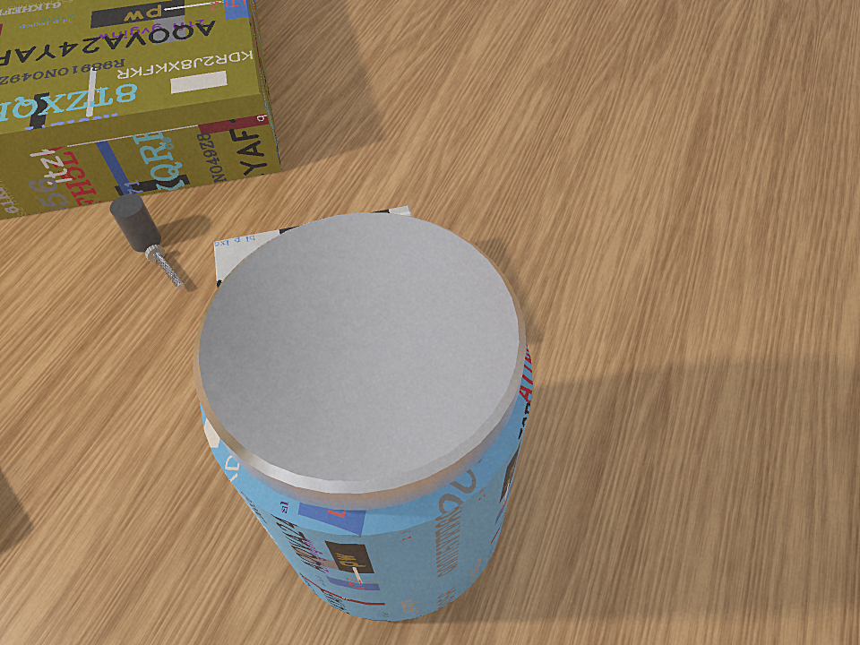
distance from the bolt at 158,256 to the cap at 135,222 (cm): 2.0
closer to viewer the bolt at 158,256 vs the jar at 369,405: jar
depth of the cap at 135,222 (cm): 33.5
est. distance the jar at 369,405 to the surface at 135,403 (cm): 19.3
depth to the surface at 203,319 (cm): 16.6
